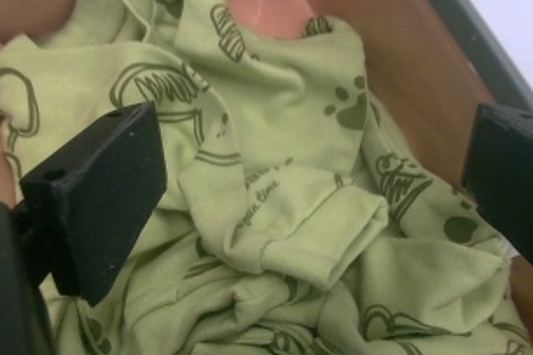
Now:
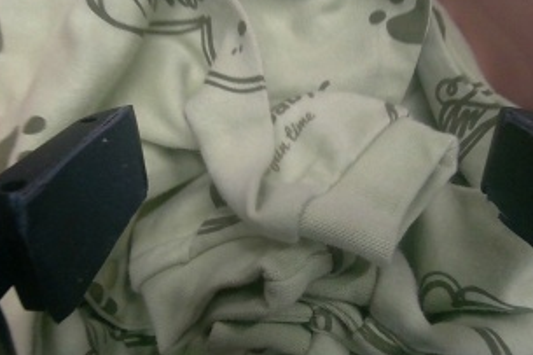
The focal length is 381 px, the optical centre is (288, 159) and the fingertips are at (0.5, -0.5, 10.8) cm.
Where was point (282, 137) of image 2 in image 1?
[253, 199]
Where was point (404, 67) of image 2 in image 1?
[350, 147]
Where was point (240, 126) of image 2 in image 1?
[221, 191]
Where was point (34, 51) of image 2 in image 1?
[62, 134]
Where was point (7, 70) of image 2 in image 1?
[40, 148]
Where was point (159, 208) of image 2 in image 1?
[153, 261]
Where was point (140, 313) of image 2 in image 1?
[131, 354]
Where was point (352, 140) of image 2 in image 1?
[306, 201]
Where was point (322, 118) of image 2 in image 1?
[284, 185]
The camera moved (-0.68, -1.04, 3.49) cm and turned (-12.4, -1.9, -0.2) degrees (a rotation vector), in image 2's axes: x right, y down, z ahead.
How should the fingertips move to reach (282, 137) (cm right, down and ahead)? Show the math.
Match in image 1: (253, 199)
Lens distortion: small
Without the rotation = (253, 199) rotated by (12.4, 1.9, 0.2) degrees = (266, 116)
Shift in y = 116 − 137 = -21 px
Pixels from centre = 116 − 159 = -43 px
Depth = (focal length × move down − pixels from centre × move ahead) / shift = (381 × (-1.04) − (-43) × 3.49) / (-21) = (-396.24 − (-150.07)) / (-21) = -246.17 / (-21) = 11.7 cm
Right of the camera = (x − centre x) × depth / focal length = (282 − 288) × 11.7 / 381 = -0.2 cm
Down from the camera = (y − centre y) × depth / focal length = (137 − 159) × 11.7 / 381 = -0.7 cm
Offset = (right, down, depth) − fingertips = (-0.2, -0.7, 11.7) − (0.5, -0.5, 10.8) = (-0.7, -0.2, 0.9) cm
Would the fingertips close on that exact spot? maybe
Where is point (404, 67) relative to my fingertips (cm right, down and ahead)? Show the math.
Match in image 1: (350, 147)
Lens distortion: small
Without the rotation = (350, 147) rotated by (12.4, 1.9, 0.2) degrees = (365, 62)
Shift in x = 365 − 404 = -39 px
Pixels from centre = 365 − 288 = 77 px
Depth = (focal length × move right − pixels from centre × move ahead) / shift = (381 × (-0.68) − 77 × 3.49) / (-39) = (-259.08 − 268.73) / (-39) = -527.81 / (-39) = 13.5 cm
Right of the camera = (x − centre x) × depth / focal length = (404 − 288) × 13.5 / 381 = 4.1 cm
Down from the camera = (y − centre y) × depth / focal length = (67 − 159) × 13.5 / 381 = -3.3 cm
Offset = (right, down, depth) − fingertips = (4.1, -3.3, 13.5) − (0.5, -0.5, 10.8) = (3.6, -2.8, 2.7) cm
Would the fingertips close on that exact spot? no
